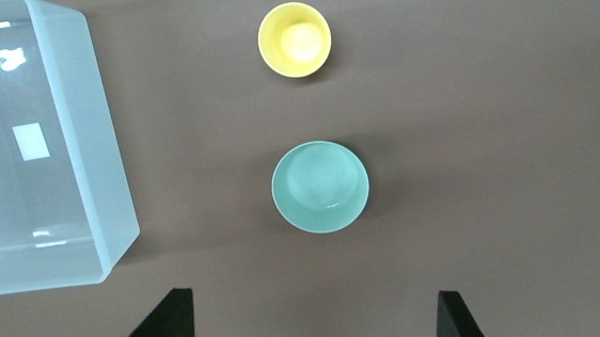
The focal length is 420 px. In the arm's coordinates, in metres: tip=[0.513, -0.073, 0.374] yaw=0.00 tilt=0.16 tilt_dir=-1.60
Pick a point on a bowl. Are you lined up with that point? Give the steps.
Bowl: pixel (320, 179)
Spot straight below the gripper: (336, 115)
Error right in the picture ≈ -0.023 m
Error up in the picture ≈ -0.086 m
Picture right, in the arm's axes = (cos(yaw), sin(yaw)) = (cos(0.00), sin(0.00)) = (1.000, 0.000)
Picture up, in the arm's axes = (-sin(yaw), cos(yaw)) = (0.000, 1.000)
Move = error right × picture right + error up × picture up = -0.023 × (1.000, 0.000) + (-0.086) × (0.000, 1.000) = (-0.023, -0.086) m
Goal = tip + move = (0.513, -0.073) + (-0.023, -0.086) = (0.490, -0.159) m
Length of the move = √((-0.023)² + (-0.086)²) = 0.089 m
Lined up (within 0.02 m)? 0.089 ≥ 0.02, so no
